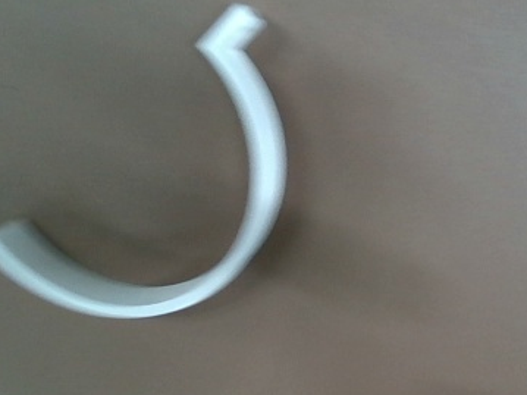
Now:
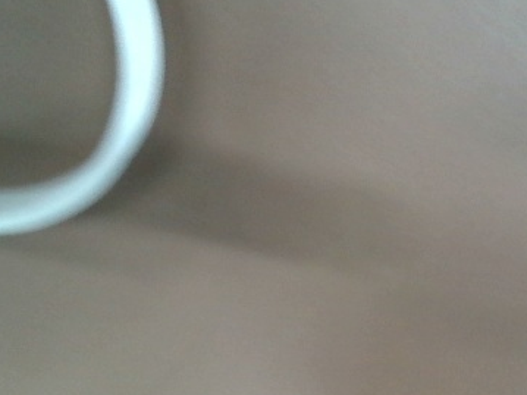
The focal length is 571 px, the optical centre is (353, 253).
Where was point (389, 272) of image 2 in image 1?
out of view
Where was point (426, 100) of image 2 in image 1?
[479, 267]
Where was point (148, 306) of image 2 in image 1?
out of view
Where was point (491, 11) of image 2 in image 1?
out of view
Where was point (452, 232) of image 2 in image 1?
[488, 383]
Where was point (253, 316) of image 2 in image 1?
out of view
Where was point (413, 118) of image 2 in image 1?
[466, 280]
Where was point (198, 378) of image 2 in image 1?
out of view
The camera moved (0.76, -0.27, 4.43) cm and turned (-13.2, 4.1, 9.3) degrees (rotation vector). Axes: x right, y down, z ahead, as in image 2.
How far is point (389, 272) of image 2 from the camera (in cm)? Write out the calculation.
Same point in image 1: out of view, so can't triangulate
Estimated depth ≈ 28.6 cm
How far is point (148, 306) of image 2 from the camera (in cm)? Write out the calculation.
Same point in image 1: out of view, so can't triangulate
Estimated depth ≈ 28.8 cm
